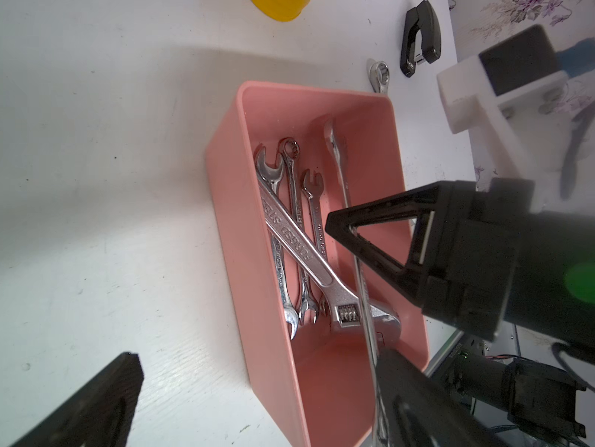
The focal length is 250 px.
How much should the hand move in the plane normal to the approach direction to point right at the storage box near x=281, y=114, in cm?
1.5 to the right, 6.9 up
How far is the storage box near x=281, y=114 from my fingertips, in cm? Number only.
16.4
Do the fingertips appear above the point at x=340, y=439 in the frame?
yes
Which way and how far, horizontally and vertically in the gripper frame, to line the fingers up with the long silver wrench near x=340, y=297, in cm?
7.6 to the right, 8.4 down
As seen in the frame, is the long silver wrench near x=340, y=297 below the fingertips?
no
